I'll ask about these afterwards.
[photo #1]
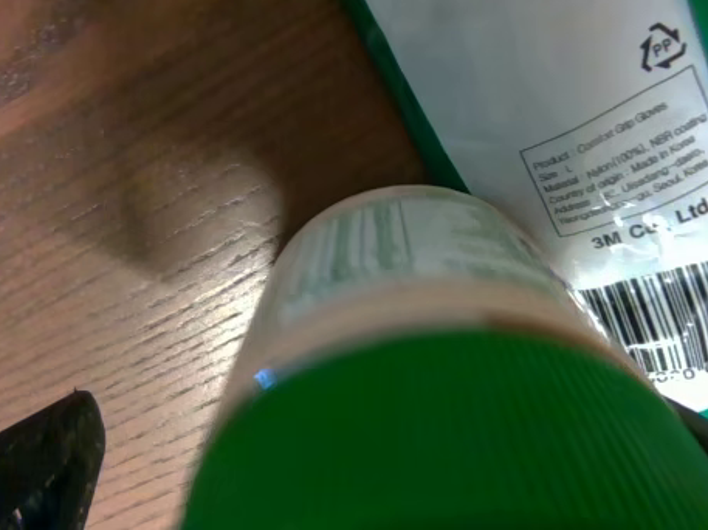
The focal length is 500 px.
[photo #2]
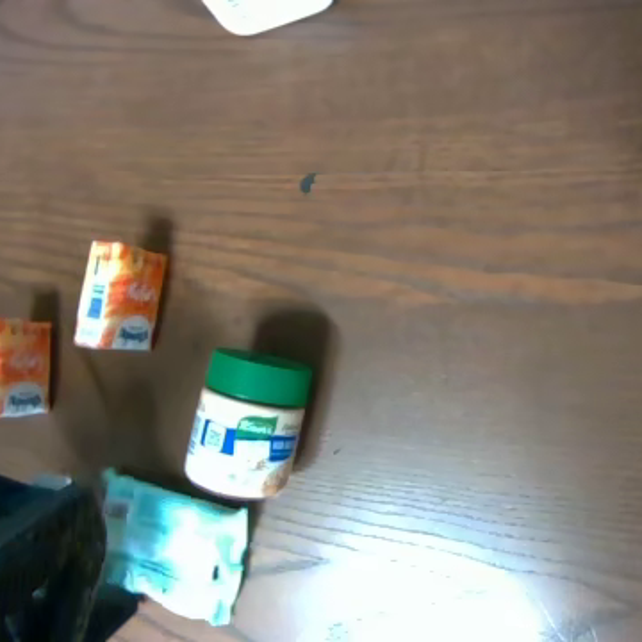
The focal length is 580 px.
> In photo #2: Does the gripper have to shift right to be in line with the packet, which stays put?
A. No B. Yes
A
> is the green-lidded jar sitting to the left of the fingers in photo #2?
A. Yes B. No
A
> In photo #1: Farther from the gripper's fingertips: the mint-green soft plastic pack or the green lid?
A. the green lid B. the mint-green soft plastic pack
B
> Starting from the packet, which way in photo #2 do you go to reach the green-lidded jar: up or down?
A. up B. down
B
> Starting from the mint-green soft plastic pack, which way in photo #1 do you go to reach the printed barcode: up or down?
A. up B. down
B
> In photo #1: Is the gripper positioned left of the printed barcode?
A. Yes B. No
A
